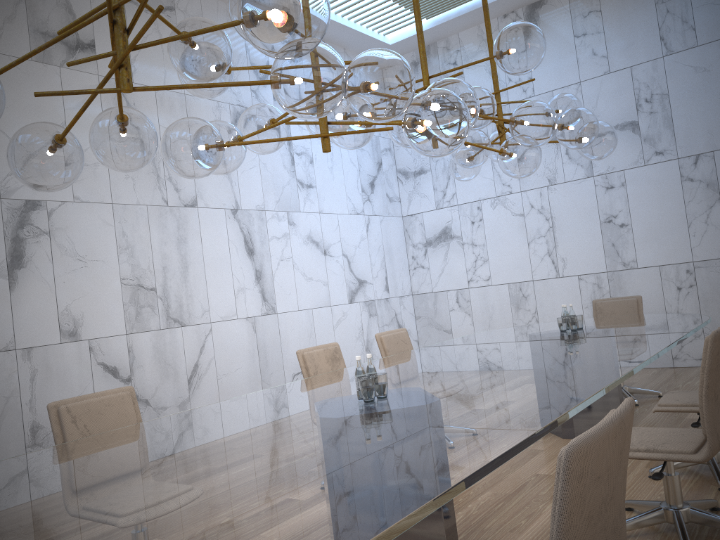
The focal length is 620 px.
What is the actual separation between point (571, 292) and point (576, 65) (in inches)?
117

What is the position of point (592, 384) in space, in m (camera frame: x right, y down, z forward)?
(1.00, 0.50, 2.69)

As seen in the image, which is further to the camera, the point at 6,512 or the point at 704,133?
the point at 704,133

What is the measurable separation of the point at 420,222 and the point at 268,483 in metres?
8.11

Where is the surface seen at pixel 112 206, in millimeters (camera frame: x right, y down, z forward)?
(-2357, -605, 5930)

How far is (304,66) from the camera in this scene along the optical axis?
7.09 feet

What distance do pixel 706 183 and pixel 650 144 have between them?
81cm

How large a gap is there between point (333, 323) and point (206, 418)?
5201 millimetres

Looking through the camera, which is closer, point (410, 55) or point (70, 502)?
point (70, 502)

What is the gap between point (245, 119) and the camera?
3416 mm

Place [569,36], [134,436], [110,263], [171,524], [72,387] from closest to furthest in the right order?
[171,524]
[134,436]
[72,387]
[110,263]
[569,36]

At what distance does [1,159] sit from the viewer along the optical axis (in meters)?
5.18

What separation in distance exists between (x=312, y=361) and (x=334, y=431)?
2301 mm

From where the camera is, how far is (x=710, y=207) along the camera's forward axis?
7.29m

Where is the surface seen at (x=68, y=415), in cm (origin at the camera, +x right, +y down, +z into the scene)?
(-150, 75, 320)

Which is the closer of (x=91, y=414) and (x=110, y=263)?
(x=91, y=414)

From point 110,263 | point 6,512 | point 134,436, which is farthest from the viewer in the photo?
point 110,263

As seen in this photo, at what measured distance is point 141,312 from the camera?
19.8 ft

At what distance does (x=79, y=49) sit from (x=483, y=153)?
159 inches

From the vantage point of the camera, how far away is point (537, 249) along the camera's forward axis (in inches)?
338

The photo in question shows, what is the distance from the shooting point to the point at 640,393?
241 inches

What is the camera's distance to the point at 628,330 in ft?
15.4

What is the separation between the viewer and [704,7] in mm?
7245
